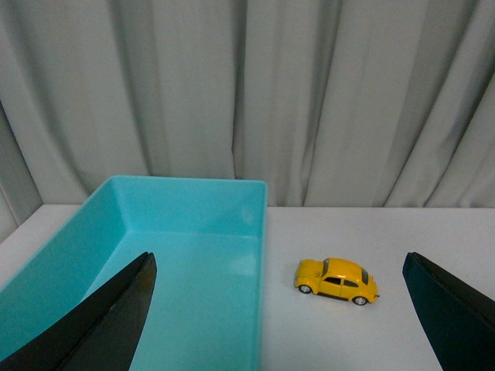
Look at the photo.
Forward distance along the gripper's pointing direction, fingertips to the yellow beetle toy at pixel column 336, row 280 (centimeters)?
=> 19.9 centimetres from the fingertips.
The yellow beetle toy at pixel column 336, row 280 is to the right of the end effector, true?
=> yep
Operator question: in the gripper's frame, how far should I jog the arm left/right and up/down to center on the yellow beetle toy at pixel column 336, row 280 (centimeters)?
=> Go 10.2 centimetres right and 22.0 centimetres down.
